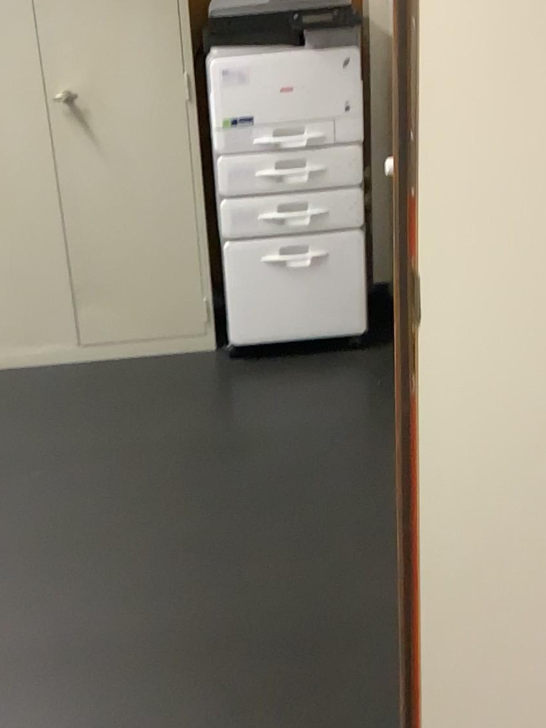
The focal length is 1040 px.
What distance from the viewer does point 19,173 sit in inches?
139

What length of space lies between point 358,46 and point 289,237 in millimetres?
807

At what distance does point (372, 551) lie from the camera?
252 centimetres

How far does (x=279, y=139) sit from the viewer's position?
3.43 meters

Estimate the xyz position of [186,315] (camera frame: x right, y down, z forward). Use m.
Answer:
(-0.32, -0.18, 3.79)

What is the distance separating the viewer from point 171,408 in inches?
132

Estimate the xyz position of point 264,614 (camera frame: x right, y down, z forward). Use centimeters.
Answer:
(-2, 56, 232)

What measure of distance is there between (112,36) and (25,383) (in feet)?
4.04

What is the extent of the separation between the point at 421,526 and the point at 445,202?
1.22 ft

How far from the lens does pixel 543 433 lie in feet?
3.77

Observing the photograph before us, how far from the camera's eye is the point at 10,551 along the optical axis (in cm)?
261

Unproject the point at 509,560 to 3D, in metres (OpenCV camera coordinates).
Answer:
(0.27, 0.22, 1.21)

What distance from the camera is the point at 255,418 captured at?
3252 millimetres

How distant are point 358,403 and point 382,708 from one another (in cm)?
138

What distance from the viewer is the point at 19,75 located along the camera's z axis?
3397mm

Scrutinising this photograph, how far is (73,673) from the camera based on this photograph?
2.15m
